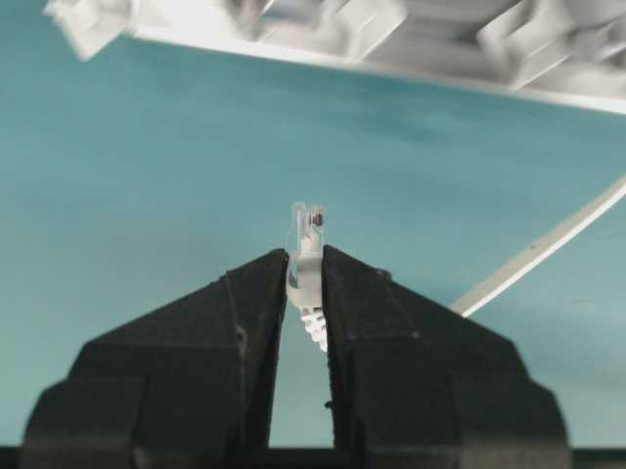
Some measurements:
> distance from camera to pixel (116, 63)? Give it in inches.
It's about 9.8 inches away.
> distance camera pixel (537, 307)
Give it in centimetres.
Its depth is about 22.8 centimetres.
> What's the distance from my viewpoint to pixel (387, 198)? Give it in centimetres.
23.4 centimetres.
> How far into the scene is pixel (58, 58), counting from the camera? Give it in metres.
It's roughly 0.255 metres from the lens.
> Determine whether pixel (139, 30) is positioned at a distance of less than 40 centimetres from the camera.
Yes.
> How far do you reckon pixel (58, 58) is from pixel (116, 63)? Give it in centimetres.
Looks like 2.6 centimetres.
